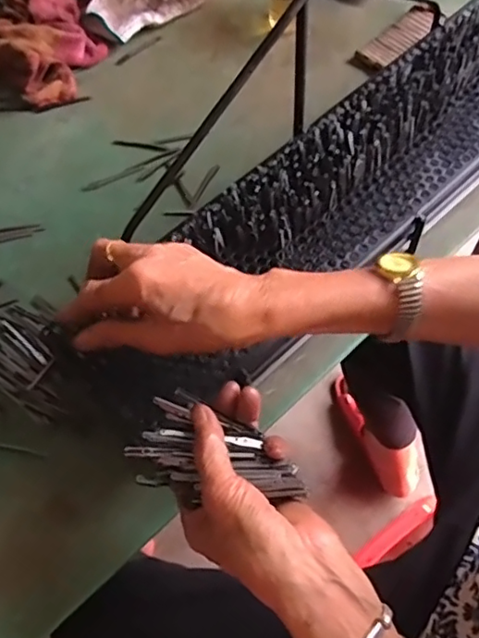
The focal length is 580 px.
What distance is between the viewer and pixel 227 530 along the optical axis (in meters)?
0.32

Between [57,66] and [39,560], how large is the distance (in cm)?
55.4

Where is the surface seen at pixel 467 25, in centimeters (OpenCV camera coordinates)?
(24.0, -30.9, 61.0)

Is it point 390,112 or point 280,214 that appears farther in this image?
point 390,112

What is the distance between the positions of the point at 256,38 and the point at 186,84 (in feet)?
0.40

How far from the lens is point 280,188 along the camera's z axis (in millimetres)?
510

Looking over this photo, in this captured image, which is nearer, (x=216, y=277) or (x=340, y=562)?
(x=340, y=562)

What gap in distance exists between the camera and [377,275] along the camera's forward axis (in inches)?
15.36

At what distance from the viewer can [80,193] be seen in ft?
2.07

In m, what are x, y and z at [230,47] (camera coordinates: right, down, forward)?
(-0.011, -0.343, 0.734)

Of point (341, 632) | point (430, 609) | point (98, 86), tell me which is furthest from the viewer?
point (98, 86)

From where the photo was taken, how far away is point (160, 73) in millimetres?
713

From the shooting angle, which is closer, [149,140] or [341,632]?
[341,632]

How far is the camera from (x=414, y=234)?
532 millimetres

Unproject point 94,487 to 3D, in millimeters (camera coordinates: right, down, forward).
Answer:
(-119, 139, 478)

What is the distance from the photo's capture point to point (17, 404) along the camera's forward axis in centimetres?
51.5

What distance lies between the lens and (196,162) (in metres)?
0.64

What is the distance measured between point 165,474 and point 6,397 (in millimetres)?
217

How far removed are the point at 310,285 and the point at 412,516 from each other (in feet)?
2.00

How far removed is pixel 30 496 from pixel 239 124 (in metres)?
0.44

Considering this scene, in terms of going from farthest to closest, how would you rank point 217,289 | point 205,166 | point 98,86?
point 98,86, point 205,166, point 217,289

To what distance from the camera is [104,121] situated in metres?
0.68
